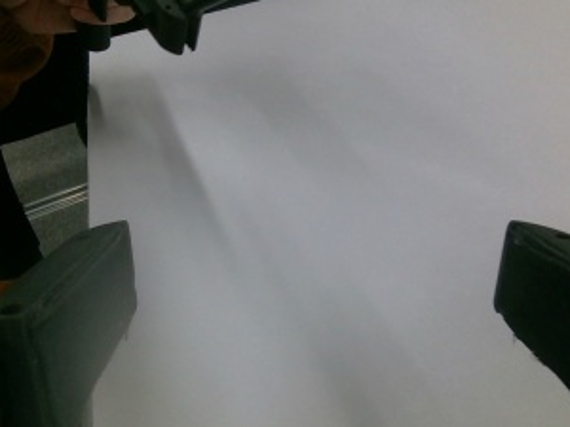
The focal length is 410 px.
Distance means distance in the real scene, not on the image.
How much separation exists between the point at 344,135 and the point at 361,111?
3.4 cm

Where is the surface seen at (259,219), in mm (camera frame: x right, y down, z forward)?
(-16, 4, 256)

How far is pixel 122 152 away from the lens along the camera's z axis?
32.4 centimetres

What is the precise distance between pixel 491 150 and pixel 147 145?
0.25 meters

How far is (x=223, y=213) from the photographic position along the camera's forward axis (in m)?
0.26

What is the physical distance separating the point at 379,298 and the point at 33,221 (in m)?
1.44

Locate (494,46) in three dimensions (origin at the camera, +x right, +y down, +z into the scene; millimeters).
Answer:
(185, -147, 364)

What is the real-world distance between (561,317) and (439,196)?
180mm

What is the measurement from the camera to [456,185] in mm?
255

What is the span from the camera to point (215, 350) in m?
0.20

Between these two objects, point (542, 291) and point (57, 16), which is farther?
point (57, 16)

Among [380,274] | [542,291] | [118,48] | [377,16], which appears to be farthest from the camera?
[118,48]

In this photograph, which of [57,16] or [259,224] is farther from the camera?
[57,16]

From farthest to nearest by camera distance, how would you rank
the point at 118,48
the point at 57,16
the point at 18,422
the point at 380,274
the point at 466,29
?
the point at 118,48 > the point at 466,29 > the point at 57,16 > the point at 380,274 > the point at 18,422

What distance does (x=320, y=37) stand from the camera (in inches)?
16.66

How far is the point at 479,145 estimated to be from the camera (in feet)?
0.91

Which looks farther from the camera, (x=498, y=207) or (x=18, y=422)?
(x=498, y=207)

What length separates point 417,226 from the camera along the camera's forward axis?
23.6cm

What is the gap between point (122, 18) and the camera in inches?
11.02

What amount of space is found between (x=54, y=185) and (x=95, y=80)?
123.0cm

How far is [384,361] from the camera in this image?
0.607 ft

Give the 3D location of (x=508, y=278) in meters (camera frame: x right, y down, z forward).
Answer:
(0.049, 0.014, 0.091)

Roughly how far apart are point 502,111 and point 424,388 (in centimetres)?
21.7
